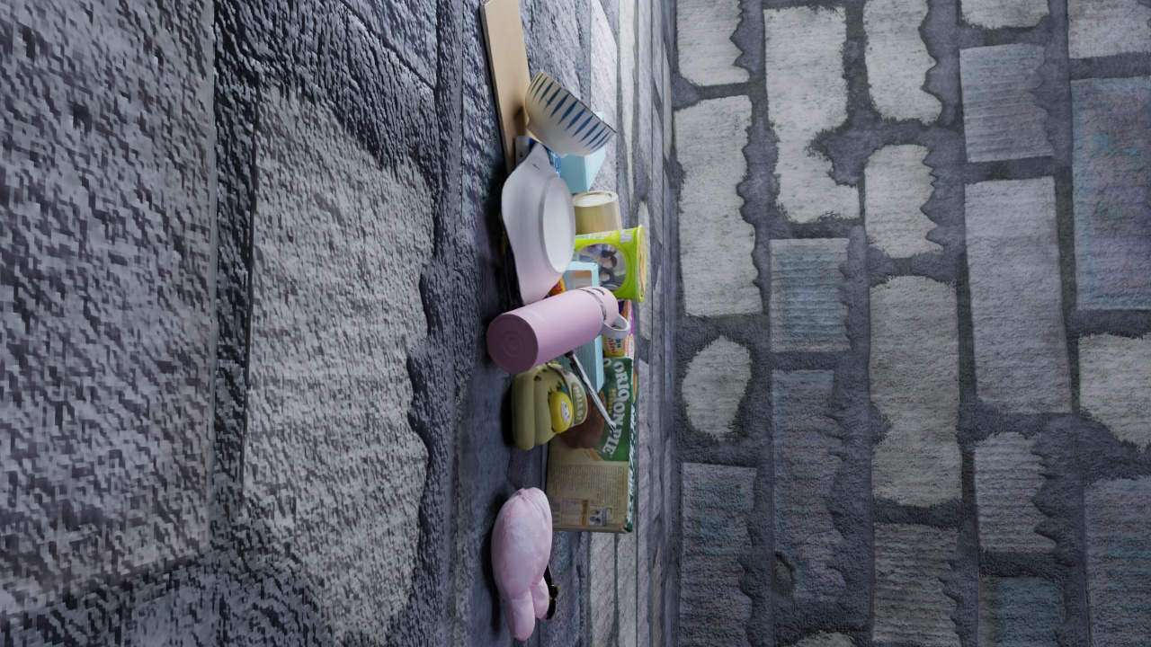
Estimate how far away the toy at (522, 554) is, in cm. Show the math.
Edges: (523, 488), (517, 639)
Real span ≈ 16.4 cm
Apparent span = √((523 - 517)² + (639 - 488)²) = 151 px
Focal length ≈ 830 px
Distance from the camera = focal length · real span / apparent span = 830 · 16.4 / 151 = 90.1 cm
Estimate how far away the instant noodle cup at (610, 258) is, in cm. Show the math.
Edges: (640, 225), (640, 302)
Real span ≈ 11.1 cm
Apparent span = 302 - 225 = 77 px
Distance from the camera = focal length · real span / apparent span = 830 · 11.1 / 77 = 119.6 cm
